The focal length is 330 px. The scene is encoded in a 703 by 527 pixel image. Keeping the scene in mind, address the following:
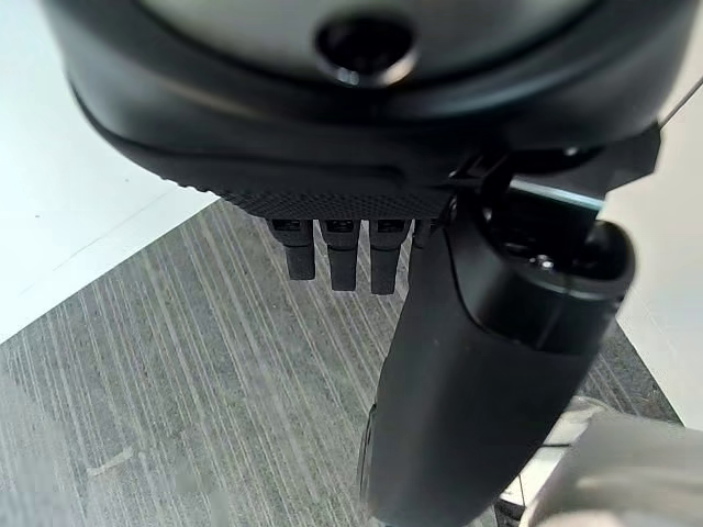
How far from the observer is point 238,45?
45 mm

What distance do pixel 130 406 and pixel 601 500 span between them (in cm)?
81.8

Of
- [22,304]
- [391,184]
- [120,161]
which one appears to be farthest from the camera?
[22,304]

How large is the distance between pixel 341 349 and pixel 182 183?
0.555 m

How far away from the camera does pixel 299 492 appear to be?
0.589 meters

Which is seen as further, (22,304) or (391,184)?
(22,304)

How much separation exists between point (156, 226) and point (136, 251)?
0.291 feet

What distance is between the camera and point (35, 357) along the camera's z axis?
2.491 ft

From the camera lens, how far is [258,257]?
662 millimetres

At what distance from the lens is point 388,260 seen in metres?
0.142

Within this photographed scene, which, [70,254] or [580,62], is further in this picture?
[70,254]

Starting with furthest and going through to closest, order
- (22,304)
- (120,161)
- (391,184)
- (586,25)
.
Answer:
(22,304), (120,161), (391,184), (586,25)

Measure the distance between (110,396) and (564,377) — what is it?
2.905 ft

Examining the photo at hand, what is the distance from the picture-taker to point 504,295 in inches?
2.13

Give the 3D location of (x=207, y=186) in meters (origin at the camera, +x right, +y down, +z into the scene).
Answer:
(-0.032, -0.019, 0.068)

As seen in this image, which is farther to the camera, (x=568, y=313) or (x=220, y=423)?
(x=220, y=423)

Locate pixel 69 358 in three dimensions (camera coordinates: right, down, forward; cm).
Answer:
(-65.7, 17.9, 73.5)

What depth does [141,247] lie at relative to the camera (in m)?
0.764

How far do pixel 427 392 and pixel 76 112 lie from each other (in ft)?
2.043

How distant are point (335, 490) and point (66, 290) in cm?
77.5

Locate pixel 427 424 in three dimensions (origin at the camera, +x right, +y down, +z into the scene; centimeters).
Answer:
(1.3, 3.2, 7.3)

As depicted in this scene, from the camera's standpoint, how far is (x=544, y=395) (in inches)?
2.42

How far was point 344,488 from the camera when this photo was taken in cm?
57.4
